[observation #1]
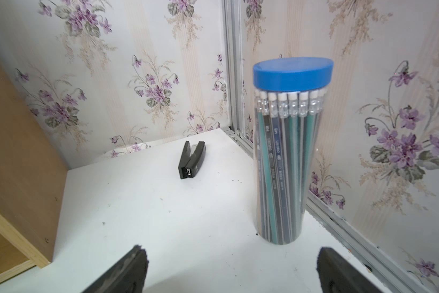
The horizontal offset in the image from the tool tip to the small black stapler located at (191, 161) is 3.0 inches left.
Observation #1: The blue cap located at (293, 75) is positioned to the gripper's right.
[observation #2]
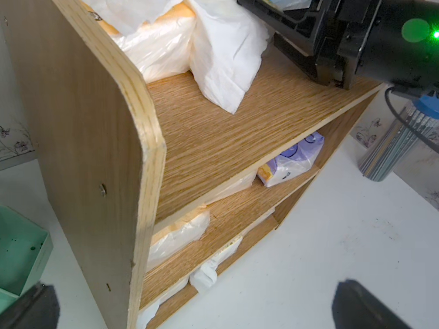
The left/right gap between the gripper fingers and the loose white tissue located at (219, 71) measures 0.6 inches right.
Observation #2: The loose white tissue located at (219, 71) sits 8.7 inches from the camera.
